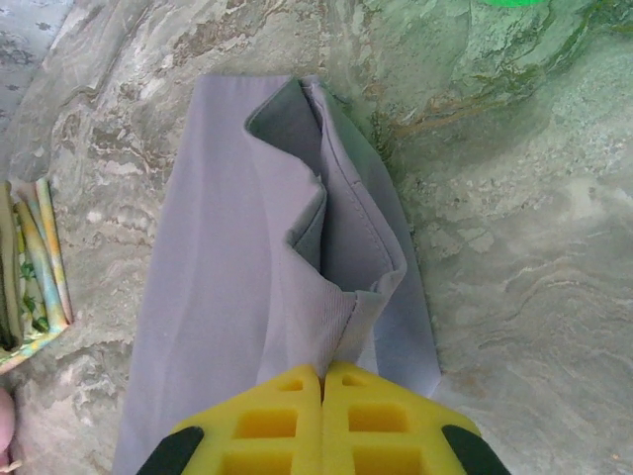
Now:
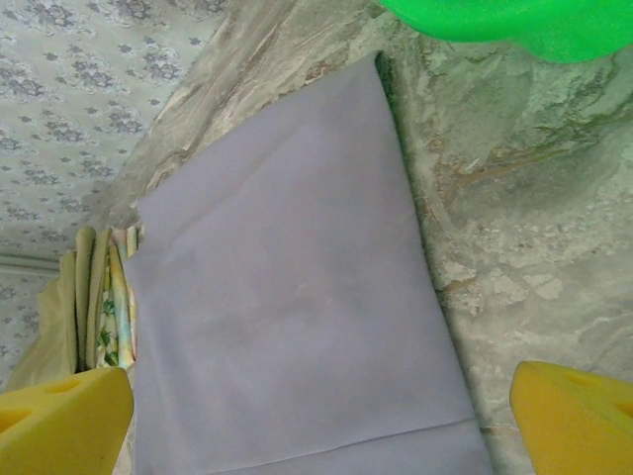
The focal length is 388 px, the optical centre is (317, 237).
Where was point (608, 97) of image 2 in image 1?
[543, 46]
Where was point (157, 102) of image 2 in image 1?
[48, 26]
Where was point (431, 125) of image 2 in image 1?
[367, 69]
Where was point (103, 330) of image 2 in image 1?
[25, 295]
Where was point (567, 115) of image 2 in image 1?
[503, 64]
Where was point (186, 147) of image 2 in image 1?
[93, 86]
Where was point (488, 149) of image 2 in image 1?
[425, 99]
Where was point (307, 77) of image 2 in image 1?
[228, 5]
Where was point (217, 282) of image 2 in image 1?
[148, 239]
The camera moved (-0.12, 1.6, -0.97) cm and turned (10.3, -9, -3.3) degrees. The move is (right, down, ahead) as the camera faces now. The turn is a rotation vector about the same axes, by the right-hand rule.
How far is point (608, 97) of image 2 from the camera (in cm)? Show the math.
Same point in image 1: (543, 46)
Lens distortion: small
With the camera's turn undone = (543, 46) rotated by (-10.3, 9, 3.3) degrees = (623, 126)
Shift in y = 126 − 97 = 29 px
Pixels from centre = 126 − 237 = -111 px
Depth = (focal length × move down − pixels from centre × move ahead) / shift = (388 × 1.6 − (-111) × (-0.97)) / 29 = (620.8 − 107.67) / 29 = 513.13 / 29 = 17.7 cm
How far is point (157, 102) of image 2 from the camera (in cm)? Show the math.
Same point in image 1: (48, 26)
Lens distortion: small
With the camera's turn undone = (48, 26) rotated by (-10.3, 9, 3.3) degrees = (154, 111)
Shift in y = 111 − 102 = 9 px, too small to triangulate
Depth by eye ≈ 56.2 cm
